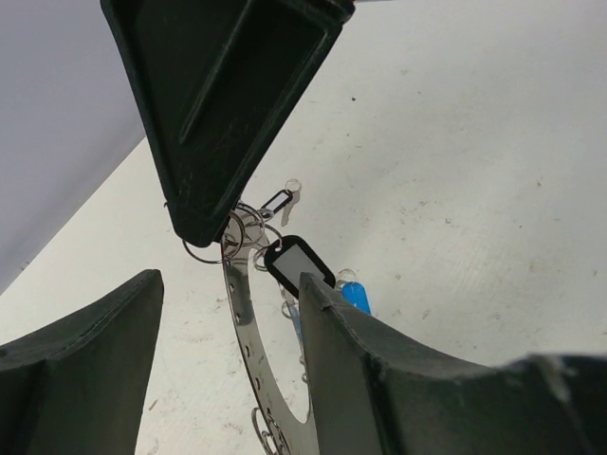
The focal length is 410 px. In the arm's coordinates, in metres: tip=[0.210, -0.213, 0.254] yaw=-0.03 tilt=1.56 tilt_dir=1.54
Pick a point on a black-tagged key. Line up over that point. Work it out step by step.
Black-tagged key: at (291, 258)
Spot straight below the gripper: (229, 279)
Error right in the image ≈ 0.015 m
Error up in the image ≈ 0.029 m
Image right, in the arm's axes = (cos(yaw), sin(yaw)) = (cos(-0.03), sin(-0.03)) = (1.000, -0.030)
Image up, in the arm's axes = (-sin(yaw), cos(yaw)) = (0.030, 1.000)
Move = error right × image right + error up × image up = 0.015 × (1.000, -0.030) + 0.029 × (0.030, 1.000) = (0.016, 0.029) m
New position = tip + move = (0.210, -0.213) + (0.016, 0.029) = (0.226, -0.184) m
Distance to move = √(0.016² + 0.029²) = 0.033 m
Lined up to begin with (within 0.02 m)? 0.033 ≥ 0.02, so no
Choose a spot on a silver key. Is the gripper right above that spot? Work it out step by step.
Silver key: at (294, 185)
Spot straight below the gripper: (229, 279)
Error right in the image ≈ -0.026 m (as if seen from straight overhead; perspective puts the point's pixel right of the landing spot)
Error up in the image ≈ 0.290 m
Image right, in the arm's axes = (cos(yaw), sin(yaw)) = (cos(-0.03), sin(-0.03)) = (1.000, -0.030)
Image up, in the arm's axes = (-sin(yaw), cos(yaw)) = (0.030, 1.000)
Move = error right × image right + error up × image up = -0.026 × (1.000, -0.030) + 0.290 × (0.030, 1.000) = (-0.017, 0.291) m
New position = tip + move = (0.210, -0.213) + (-0.017, 0.291) = (0.193, 0.078) m
Distance to move = √((-0.017)² + 0.291²) = 0.291 m
Lined up (within 0.02 m)? 0.291 ≥ 0.02, so no
